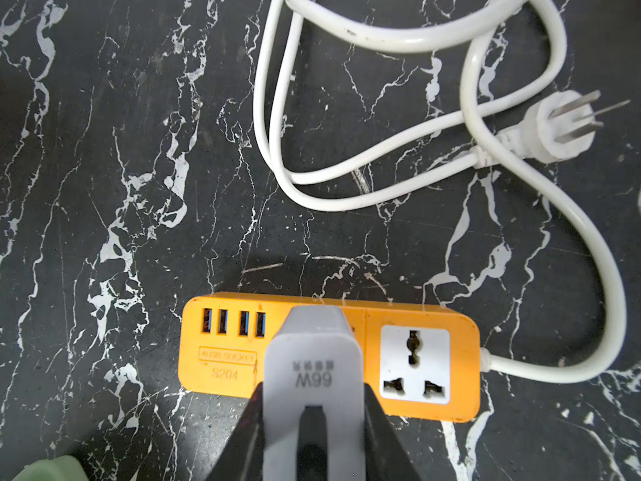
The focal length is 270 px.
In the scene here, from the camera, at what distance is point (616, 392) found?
15.4 centimetres

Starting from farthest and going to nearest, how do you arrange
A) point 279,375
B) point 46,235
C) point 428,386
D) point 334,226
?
point 46,235 > point 334,226 > point 428,386 > point 279,375

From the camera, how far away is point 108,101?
20.5 cm

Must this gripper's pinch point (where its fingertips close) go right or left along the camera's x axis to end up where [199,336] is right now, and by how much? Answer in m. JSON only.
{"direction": "left", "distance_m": 0.064}

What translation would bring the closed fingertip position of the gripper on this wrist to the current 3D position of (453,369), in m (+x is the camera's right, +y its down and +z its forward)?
(0.066, 0.008, 0.038)

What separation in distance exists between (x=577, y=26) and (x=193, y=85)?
0.261 meters

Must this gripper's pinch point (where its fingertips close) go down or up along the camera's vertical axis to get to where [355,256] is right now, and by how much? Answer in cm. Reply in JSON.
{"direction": "up", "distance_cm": 4.2}

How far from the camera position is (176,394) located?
0.582 feet

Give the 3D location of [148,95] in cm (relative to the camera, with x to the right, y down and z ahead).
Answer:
(-13.0, -10.1, 20.2)

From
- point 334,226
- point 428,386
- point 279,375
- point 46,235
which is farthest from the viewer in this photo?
point 46,235

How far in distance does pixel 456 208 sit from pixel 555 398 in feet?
0.381

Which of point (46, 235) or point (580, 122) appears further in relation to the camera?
point (46, 235)

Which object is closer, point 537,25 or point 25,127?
point 537,25

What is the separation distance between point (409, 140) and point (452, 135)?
1.30 inches

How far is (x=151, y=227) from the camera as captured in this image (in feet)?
0.627

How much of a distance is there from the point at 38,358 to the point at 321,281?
211 mm

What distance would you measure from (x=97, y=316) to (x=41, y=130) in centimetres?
14.5

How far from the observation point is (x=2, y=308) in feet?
0.645

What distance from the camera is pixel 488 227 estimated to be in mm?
169

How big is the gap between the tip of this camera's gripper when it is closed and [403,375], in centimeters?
5.8

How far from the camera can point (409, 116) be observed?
18.1 centimetres

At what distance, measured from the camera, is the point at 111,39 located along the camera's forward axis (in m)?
0.210

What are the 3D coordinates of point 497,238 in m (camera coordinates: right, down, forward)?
(0.110, -0.001, 0.168)

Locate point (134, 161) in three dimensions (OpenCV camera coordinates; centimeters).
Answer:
(-13.8, -5.4, 19.8)

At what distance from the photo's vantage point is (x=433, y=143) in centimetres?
17.7

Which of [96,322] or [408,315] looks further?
[96,322]

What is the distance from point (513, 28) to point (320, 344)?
0.230 meters
